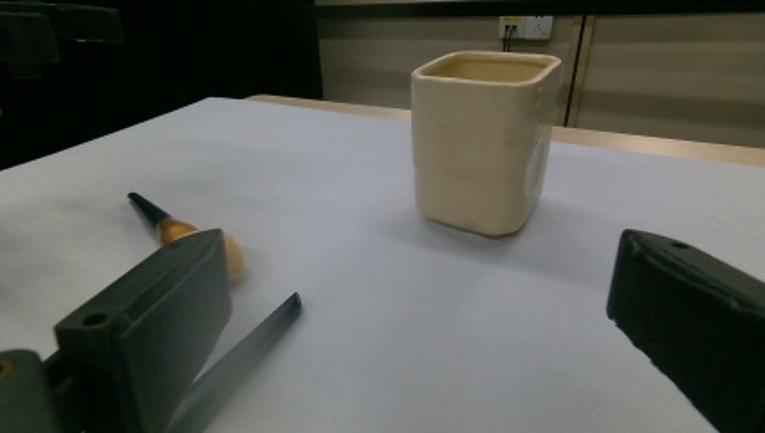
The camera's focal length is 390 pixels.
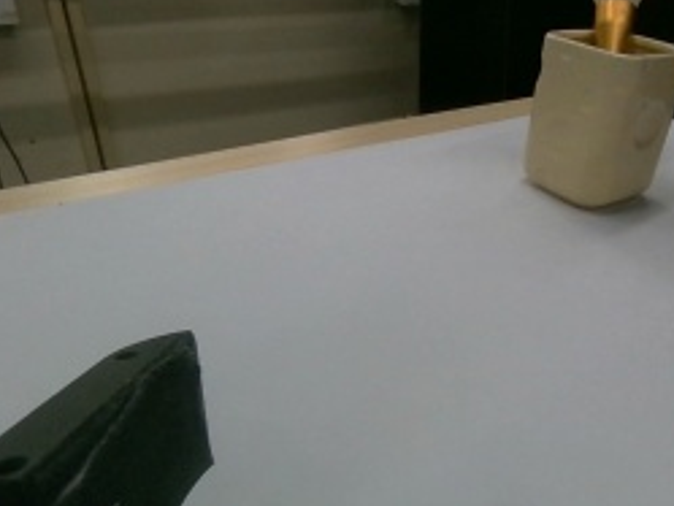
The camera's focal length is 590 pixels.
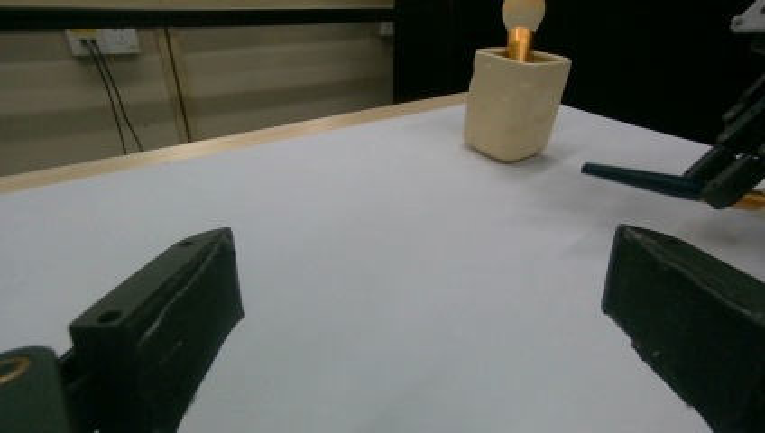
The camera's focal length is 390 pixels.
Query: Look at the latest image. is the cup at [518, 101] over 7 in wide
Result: no
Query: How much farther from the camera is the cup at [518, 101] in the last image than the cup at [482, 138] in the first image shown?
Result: 6.4 in
